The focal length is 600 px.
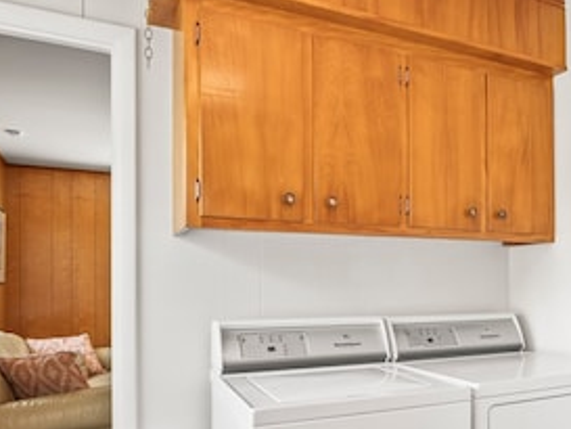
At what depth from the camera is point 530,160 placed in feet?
8.07

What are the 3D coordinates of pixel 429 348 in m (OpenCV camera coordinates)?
(0.59, 0.54, 2.35)

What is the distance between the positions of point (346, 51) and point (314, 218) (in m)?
0.61

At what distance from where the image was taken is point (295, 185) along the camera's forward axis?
6.95 feet

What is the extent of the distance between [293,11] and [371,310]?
1168 millimetres

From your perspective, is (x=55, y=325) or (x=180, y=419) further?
(x=55, y=325)

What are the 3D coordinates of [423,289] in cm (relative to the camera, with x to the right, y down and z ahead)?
(61, 33, 257)

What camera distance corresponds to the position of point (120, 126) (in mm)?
2249

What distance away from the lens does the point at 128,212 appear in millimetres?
2225

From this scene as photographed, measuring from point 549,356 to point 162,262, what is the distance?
1.54 meters

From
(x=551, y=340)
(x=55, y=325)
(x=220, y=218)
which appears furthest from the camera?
(x=55, y=325)

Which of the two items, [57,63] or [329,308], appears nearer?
[329,308]

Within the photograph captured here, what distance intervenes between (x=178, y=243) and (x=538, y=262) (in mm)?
1515

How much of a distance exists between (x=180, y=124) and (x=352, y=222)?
656 millimetres

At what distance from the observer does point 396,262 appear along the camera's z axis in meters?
2.55

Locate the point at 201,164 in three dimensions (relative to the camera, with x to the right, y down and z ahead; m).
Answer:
(-0.24, -0.15, 2.03)

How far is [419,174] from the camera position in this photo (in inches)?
89.8

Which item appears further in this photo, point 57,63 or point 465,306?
point 57,63

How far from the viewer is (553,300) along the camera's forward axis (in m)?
2.42

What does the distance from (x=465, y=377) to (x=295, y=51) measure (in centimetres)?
124

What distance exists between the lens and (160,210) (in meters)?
2.27

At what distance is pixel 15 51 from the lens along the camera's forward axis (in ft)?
12.0

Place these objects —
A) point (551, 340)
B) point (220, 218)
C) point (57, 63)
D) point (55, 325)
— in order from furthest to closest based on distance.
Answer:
point (55, 325) → point (57, 63) → point (551, 340) → point (220, 218)
